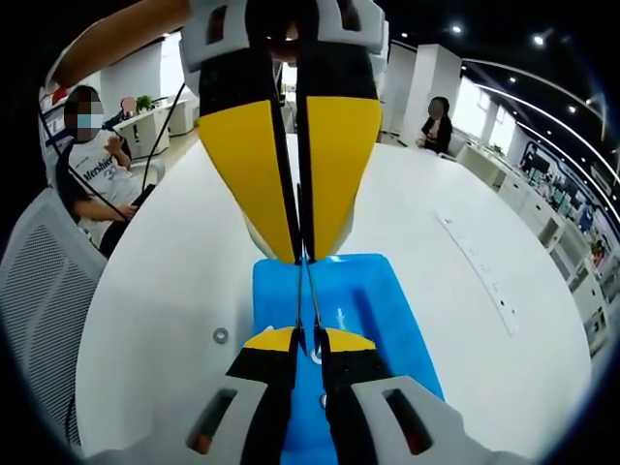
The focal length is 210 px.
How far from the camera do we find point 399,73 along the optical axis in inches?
116.53

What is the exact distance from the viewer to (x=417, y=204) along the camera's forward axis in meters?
0.38

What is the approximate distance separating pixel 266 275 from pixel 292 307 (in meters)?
0.05

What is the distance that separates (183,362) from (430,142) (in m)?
2.45

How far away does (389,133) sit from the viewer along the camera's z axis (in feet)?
12.72

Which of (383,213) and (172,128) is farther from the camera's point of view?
(172,128)

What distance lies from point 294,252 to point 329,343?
53mm

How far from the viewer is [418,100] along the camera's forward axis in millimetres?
2913

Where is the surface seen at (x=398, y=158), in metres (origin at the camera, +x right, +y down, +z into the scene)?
(0.289, -0.265, 0.610)

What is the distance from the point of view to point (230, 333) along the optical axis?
0.16m

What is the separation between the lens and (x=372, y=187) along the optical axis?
16.08 inches

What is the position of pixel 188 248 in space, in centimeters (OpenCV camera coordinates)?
(-16.1, 1.5, 23.1)

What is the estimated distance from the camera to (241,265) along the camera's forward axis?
0.22 meters

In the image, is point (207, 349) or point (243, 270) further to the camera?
point (243, 270)

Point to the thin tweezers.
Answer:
(299, 294)

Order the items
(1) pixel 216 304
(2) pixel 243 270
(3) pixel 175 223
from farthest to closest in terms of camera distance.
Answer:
(3) pixel 175 223 > (2) pixel 243 270 > (1) pixel 216 304

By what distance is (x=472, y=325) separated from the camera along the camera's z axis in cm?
18.6
